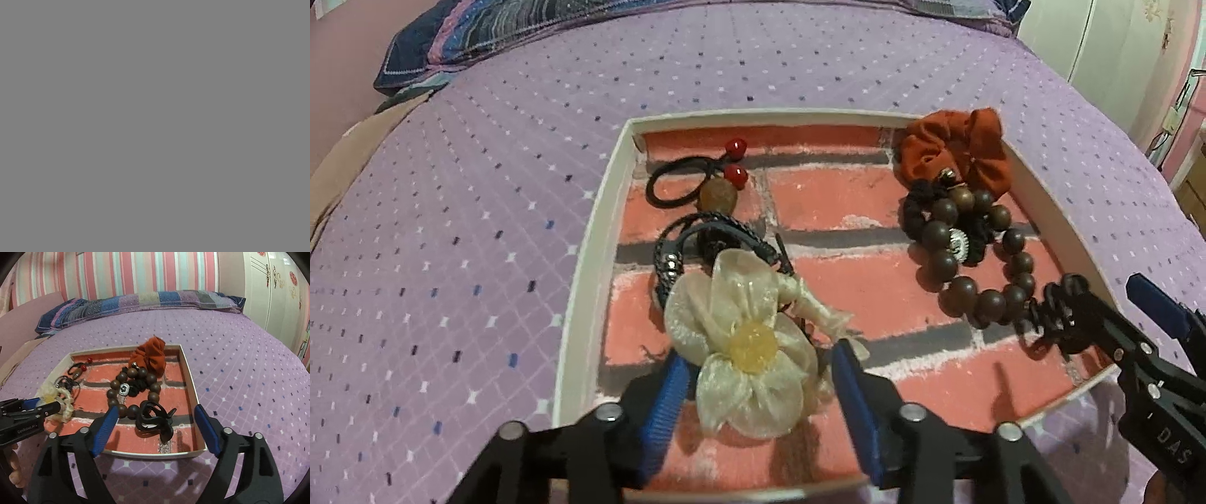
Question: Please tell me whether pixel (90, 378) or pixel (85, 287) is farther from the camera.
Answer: Pixel (85, 287)

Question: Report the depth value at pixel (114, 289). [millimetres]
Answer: About 1198 mm

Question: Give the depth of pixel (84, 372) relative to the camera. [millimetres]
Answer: About 271 mm

